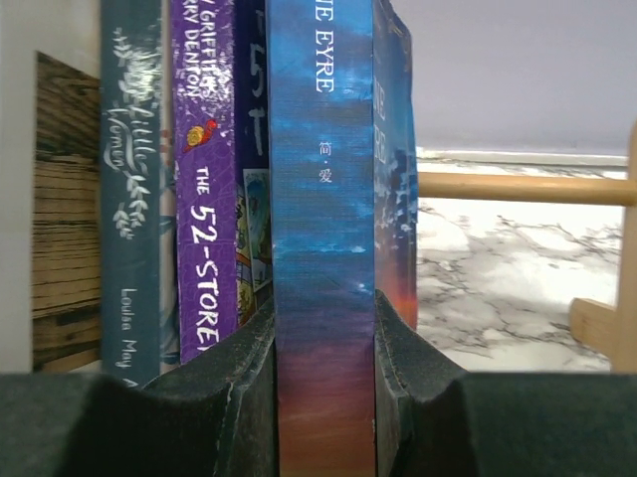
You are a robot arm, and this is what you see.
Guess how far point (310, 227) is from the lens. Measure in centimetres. Roughly 10.1 cm
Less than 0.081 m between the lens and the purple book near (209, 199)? No
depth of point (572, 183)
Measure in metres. Roughly 0.229 m
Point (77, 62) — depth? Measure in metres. Roughly 0.140 m
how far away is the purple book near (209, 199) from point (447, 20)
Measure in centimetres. Roughly 36.0 cm
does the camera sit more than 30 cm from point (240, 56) No
